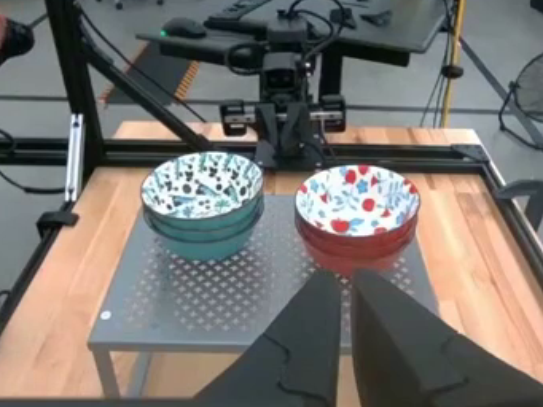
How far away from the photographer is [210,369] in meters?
0.618

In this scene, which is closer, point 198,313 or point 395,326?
point 395,326

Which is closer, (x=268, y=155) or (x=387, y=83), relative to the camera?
(x=268, y=155)

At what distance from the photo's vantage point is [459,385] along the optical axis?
6.0 cm

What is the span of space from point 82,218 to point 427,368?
0.843 metres

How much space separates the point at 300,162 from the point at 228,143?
0.150 meters

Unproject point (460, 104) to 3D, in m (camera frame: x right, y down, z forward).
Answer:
(1.188, -0.623, 3.166)

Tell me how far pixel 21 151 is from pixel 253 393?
3.414ft

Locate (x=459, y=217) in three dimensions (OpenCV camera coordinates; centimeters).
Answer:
(31.7, 2.3, 85.3)

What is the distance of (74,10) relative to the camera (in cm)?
80.7

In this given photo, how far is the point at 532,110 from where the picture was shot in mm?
2716

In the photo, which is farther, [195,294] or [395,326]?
[195,294]

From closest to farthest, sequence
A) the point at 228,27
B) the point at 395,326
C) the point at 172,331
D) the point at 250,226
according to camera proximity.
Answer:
the point at 395,326
the point at 172,331
the point at 250,226
the point at 228,27

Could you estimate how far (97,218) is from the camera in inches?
33.24

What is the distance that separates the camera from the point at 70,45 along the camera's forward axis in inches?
32.79

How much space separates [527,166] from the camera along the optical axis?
8.500ft

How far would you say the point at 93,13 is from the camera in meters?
4.382

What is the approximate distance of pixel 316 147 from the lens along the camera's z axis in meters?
0.949

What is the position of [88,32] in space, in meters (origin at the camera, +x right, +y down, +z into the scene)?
(-0.293, -0.275, 0.839)

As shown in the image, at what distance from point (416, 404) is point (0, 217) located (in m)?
2.409

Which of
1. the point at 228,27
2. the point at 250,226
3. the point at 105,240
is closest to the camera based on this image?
the point at 250,226

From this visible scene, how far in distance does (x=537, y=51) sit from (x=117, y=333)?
4318 mm

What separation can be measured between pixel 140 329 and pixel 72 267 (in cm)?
33.2
